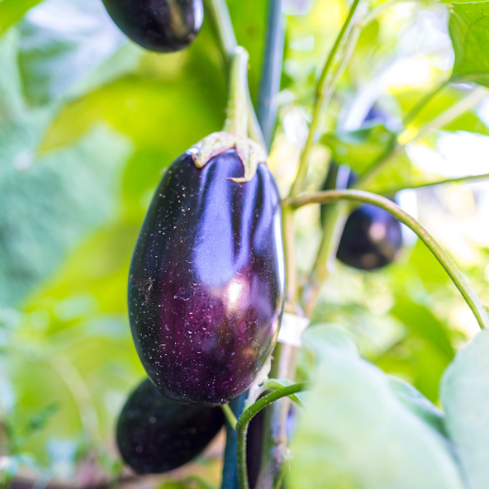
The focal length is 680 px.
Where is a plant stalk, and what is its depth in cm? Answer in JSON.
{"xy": [238, 94], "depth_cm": 42.4}
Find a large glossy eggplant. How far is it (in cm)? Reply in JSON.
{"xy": [208, 279], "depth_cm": 34.6}
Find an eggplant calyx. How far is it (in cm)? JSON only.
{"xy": [226, 144], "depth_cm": 40.3}
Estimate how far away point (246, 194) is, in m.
0.38
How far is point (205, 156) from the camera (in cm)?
38.8
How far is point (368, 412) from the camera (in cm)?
26.3
